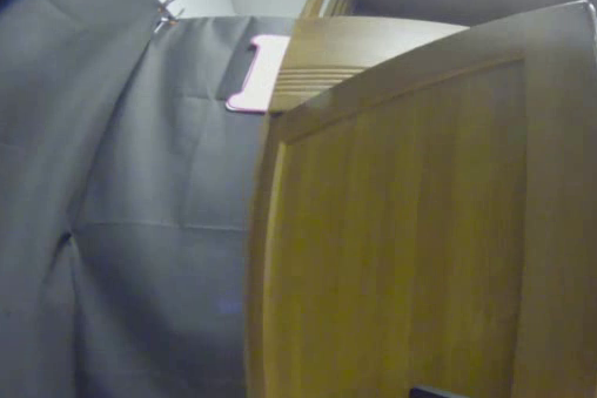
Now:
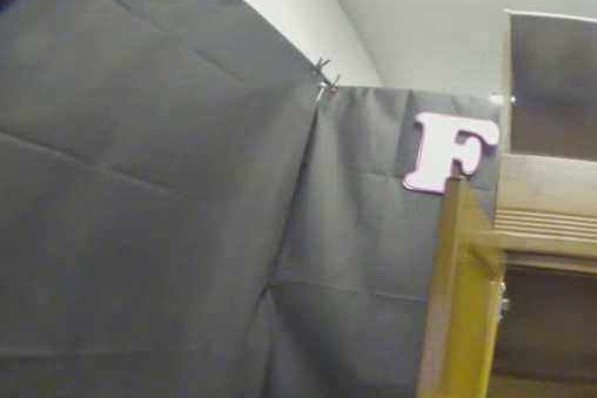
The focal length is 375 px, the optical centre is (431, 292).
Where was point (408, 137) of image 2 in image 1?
[239, 60]
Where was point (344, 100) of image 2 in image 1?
[181, 30]
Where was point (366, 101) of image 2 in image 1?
[203, 29]
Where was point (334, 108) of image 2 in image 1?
[167, 39]
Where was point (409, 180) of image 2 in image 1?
[233, 101]
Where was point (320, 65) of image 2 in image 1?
[167, 1]
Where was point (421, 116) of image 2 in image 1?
[257, 39]
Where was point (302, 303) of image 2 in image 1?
[108, 247]
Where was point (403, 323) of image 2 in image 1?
[215, 260]
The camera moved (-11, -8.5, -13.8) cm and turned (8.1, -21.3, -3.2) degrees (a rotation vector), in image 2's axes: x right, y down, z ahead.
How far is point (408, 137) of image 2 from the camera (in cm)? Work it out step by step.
Same point in image 1: (239, 60)
Lens distortion: too large to triangulate
Depth by eye ≈ 117.9 cm
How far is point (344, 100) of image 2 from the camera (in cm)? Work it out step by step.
Same point in image 1: (181, 30)
Lens distortion: too large to triangulate
Depth by eye ≈ 118.6 cm
